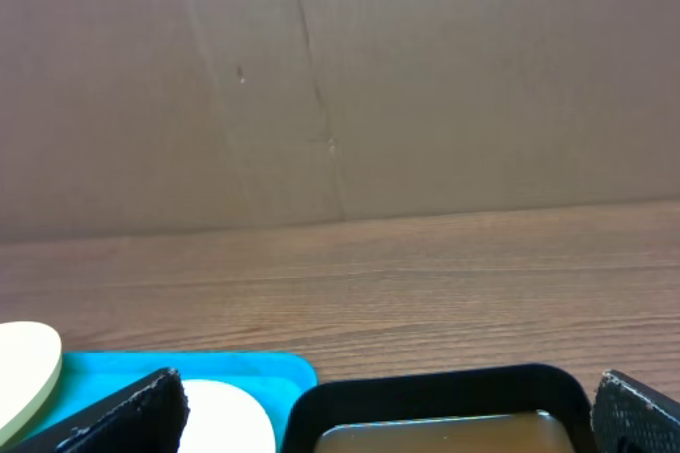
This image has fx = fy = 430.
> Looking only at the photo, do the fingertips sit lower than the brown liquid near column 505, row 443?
No.
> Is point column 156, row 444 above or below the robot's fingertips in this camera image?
Below.
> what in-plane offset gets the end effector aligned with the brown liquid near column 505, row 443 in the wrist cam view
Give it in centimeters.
7.7cm right, then 16.9cm down.
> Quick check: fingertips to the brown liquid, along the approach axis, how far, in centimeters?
12.6cm.
